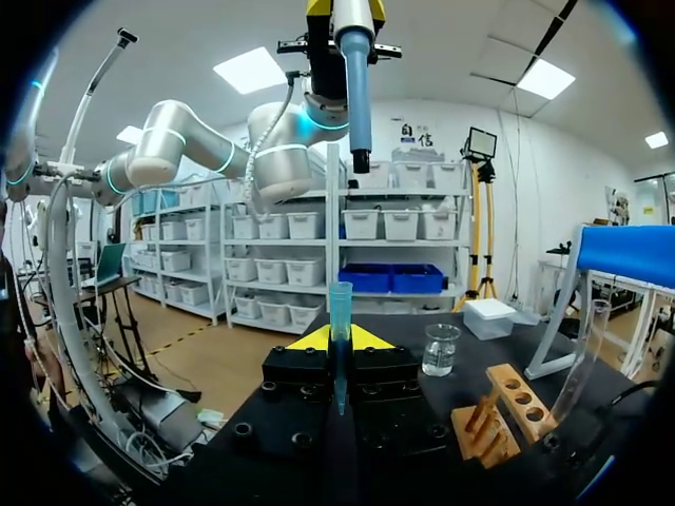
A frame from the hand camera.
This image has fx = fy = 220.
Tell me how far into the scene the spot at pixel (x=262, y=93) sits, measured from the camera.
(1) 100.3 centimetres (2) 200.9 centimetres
2

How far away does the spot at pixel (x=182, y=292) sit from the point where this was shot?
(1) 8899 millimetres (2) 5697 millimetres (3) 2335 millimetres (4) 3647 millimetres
3

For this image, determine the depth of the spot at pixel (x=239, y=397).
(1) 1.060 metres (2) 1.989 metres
1

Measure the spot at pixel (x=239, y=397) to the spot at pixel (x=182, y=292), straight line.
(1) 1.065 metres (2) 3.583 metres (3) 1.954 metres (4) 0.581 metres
3

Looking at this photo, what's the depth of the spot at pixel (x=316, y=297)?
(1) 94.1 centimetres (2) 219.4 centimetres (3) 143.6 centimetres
2

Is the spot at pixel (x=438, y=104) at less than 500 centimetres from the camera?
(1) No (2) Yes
2

